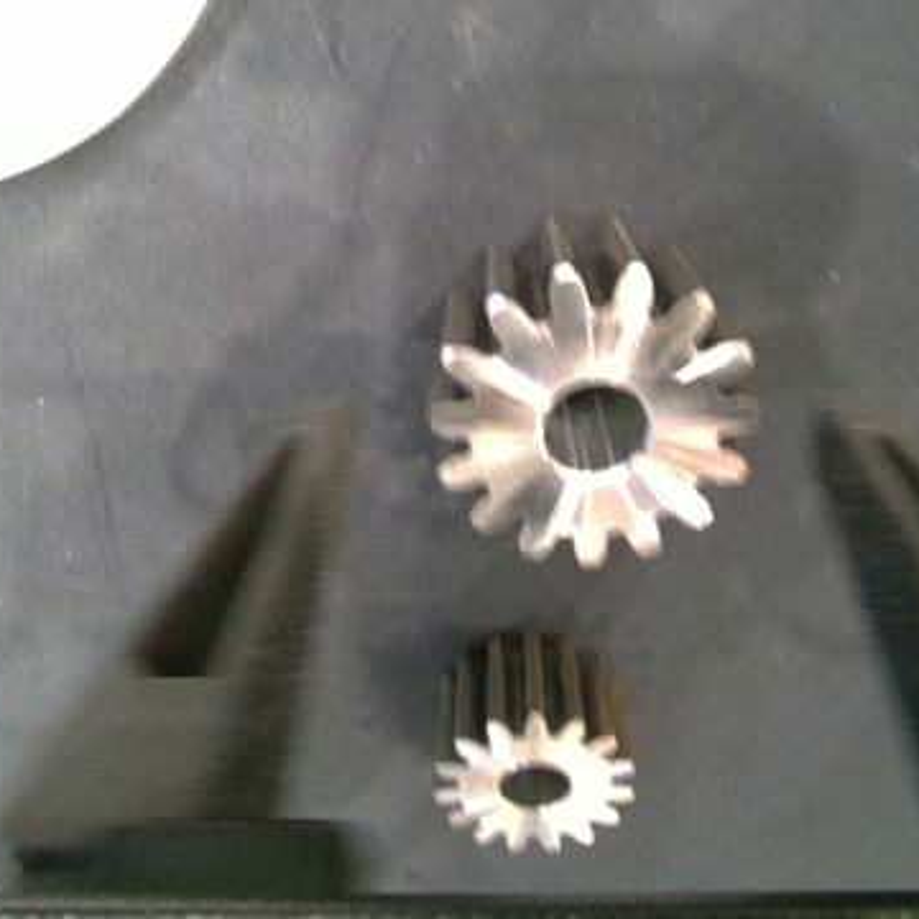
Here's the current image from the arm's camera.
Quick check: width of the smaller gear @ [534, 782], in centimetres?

3.8 centimetres

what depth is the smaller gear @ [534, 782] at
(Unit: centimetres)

17.6 centimetres

